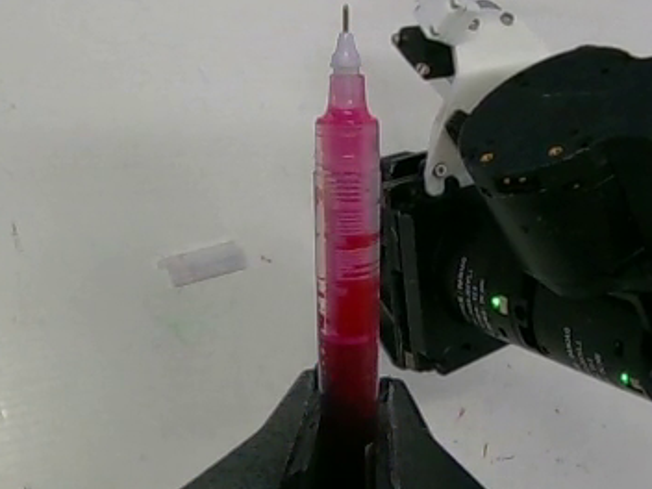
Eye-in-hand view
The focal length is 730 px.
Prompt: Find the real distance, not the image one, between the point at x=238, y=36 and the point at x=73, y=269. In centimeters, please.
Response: 17.5

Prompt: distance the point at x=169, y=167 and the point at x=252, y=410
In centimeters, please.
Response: 13.9

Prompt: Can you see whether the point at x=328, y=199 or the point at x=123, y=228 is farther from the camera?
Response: point at x=123, y=228

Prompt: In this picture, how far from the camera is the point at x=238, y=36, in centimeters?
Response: 45.1

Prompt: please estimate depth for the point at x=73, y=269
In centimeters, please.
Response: 37.1

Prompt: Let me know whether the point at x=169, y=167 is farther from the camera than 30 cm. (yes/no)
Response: Yes.

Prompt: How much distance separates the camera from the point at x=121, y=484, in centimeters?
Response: 34.6

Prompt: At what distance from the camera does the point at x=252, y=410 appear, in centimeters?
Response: 38.2

